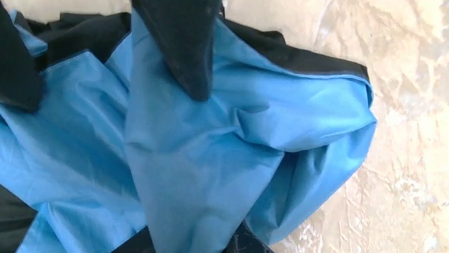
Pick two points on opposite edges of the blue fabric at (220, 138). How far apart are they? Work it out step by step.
True size ≈ 14.8 cm
Edges: (29, 205), (370, 86)
Size in the image = √((370 - 29)² + (205 - 86)²) = 361 px
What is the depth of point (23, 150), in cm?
13.1
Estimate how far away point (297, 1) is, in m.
0.207
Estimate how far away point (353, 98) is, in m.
0.124
